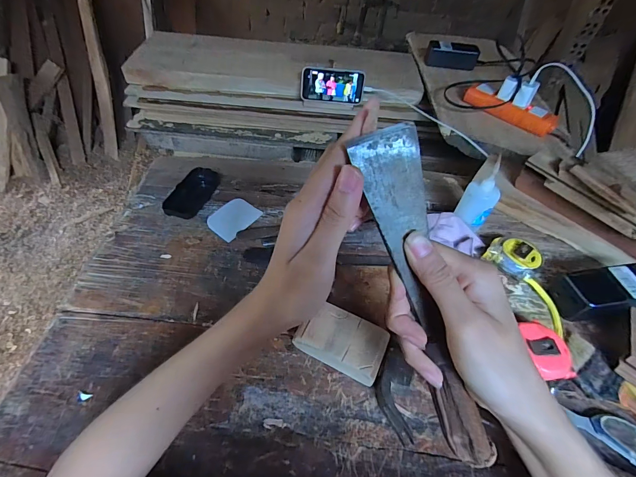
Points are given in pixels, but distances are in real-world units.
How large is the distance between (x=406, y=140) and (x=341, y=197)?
55 millimetres

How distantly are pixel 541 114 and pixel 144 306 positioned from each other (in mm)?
846

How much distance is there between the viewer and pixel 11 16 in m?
1.532

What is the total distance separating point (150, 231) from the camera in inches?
19.69

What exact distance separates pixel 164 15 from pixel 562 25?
201.2 cm

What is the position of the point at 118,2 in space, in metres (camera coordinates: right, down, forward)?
(-1.052, -1.243, 1.629)

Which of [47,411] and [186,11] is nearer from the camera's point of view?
[47,411]

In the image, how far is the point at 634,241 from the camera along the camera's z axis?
0.489m

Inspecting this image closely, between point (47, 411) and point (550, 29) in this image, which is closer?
point (47, 411)

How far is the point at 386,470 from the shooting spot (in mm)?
346

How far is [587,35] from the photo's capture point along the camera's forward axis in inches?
59.58

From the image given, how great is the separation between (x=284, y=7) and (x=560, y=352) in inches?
76.78

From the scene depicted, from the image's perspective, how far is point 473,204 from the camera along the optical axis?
52.9 centimetres

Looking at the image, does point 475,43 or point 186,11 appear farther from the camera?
point 186,11

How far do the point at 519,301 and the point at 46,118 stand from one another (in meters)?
2.247

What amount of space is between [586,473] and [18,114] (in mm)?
2296

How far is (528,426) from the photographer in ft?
0.654

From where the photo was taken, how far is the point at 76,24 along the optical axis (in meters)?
1.729

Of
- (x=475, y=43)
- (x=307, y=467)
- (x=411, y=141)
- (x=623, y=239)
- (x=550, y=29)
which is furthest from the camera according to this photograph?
(x=550, y=29)

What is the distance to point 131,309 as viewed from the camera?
0.419 m

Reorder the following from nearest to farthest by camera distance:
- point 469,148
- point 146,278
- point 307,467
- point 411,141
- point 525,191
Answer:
point 411,141, point 307,467, point 146,278, point 525,191, point 469,148

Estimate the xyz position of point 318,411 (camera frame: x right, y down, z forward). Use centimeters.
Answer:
(-0.1, 19.3, 37.3)

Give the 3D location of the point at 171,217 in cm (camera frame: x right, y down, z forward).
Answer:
(-23.8, -3.4, 51.7)
